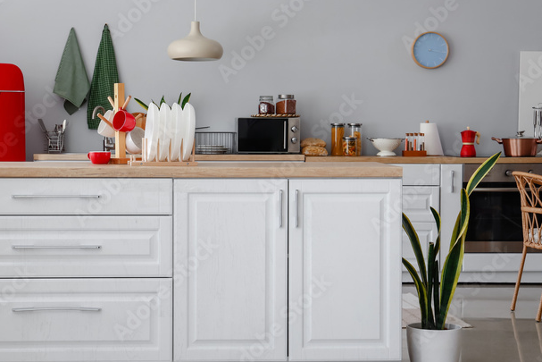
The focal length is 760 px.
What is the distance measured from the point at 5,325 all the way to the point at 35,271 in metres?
0.24

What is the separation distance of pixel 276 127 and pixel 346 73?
2.75ft

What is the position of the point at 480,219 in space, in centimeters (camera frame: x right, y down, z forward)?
(153, 28, 568)

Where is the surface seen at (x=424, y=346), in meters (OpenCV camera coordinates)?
(0.62, 0.67, 3.15)

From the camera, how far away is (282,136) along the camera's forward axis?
18.8 ft

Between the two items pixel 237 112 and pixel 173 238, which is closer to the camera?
pixel 173 238

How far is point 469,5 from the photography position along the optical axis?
245 inches

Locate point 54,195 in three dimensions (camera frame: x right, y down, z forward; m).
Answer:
(-0.84, 0.06, 2.89)

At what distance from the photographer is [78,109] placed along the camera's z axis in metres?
5.83

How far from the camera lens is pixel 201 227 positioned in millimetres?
2966

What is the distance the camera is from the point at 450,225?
5.60 metres

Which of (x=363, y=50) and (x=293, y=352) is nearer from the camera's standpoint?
(x=293, y=352)

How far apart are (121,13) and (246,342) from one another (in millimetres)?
3621

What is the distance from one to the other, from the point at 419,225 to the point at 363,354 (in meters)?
2.64

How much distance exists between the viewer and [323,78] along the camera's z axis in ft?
20.0

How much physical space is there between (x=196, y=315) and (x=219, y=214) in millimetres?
405

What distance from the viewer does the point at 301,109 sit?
239 inches

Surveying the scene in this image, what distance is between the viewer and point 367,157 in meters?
5.63

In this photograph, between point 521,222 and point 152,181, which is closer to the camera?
point 152,181

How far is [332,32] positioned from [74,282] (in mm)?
3783

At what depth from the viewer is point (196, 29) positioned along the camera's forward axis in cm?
528
